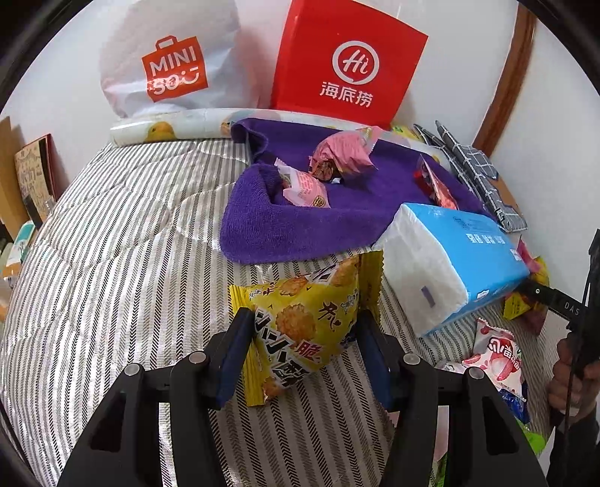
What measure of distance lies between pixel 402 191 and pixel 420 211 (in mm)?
158

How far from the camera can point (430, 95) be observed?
0.438 m

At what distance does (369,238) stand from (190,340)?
0.492 feet

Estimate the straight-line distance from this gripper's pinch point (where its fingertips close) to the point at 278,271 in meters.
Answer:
0.042

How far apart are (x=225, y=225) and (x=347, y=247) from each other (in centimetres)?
9.3

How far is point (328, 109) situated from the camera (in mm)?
344

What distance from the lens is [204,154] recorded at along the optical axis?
0.830 feet

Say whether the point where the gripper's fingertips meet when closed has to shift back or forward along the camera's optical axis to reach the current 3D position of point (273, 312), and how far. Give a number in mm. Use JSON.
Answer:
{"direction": "back", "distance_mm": 26}

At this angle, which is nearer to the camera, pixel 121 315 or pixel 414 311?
pixel 121 315

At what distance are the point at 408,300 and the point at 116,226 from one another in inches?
9.67

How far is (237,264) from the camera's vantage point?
156 millimetres

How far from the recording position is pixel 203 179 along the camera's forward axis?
21.5 centimetres

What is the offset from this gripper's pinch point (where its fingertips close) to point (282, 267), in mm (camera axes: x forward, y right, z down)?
(33, -16, -26)

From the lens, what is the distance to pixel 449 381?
0.211 ft

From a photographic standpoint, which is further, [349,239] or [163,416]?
[349,239]

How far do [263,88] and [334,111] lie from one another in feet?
0.537

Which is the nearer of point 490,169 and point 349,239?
point 349,239

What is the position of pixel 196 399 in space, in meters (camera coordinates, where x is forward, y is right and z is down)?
(0.054, -0.032, 0.043)

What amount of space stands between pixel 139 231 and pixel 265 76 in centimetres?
39.9

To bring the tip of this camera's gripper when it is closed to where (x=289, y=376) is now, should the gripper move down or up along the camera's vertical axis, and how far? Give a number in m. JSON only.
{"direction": "down", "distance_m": 0.024}

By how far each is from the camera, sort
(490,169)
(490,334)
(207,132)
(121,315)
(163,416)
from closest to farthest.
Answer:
(163,416), (121,315), (490,334), (207,132), (490,169)

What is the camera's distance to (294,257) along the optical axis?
0.164 m

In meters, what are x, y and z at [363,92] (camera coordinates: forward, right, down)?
(0.324, 0.103, -0.287)

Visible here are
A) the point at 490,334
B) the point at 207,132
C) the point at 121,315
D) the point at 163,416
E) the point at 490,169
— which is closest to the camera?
the point at 163,416

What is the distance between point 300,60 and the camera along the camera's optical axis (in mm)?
266

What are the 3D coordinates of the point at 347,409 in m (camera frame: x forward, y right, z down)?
(0.105, 0.023, 0.084)

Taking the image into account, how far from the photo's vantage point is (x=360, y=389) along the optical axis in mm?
115
